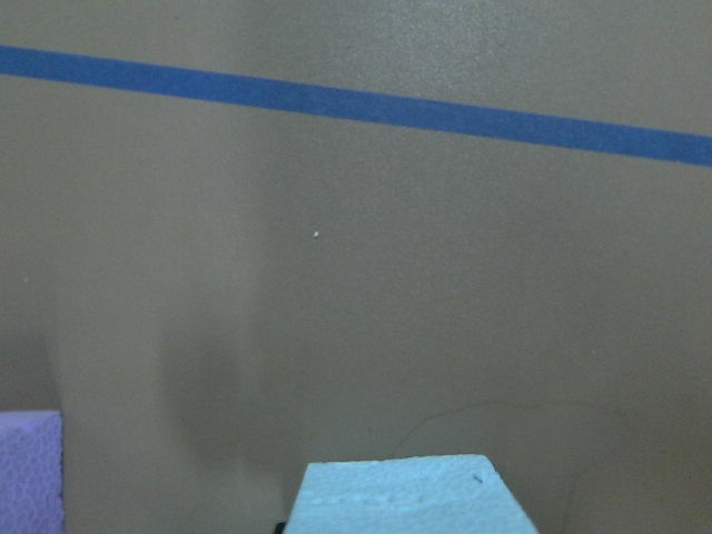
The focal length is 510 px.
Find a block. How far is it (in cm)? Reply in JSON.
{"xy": [428, 494], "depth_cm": 13.9}
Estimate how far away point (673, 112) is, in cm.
17.3
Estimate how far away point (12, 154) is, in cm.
17.8
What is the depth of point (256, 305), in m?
0.174
